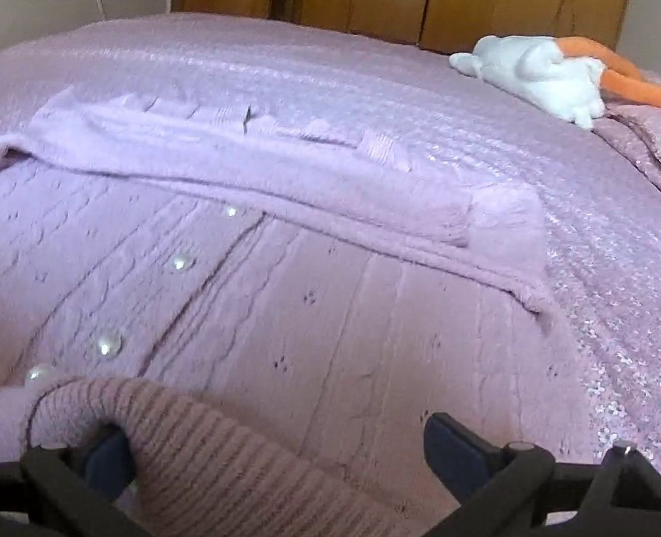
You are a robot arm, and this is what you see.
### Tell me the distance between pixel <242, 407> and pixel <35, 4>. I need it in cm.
About 276.2 cm.

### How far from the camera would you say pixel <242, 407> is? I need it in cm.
About 18.8 cm.

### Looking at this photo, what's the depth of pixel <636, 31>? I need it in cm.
About 216.3 cm.

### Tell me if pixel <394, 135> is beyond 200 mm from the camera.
Yes.

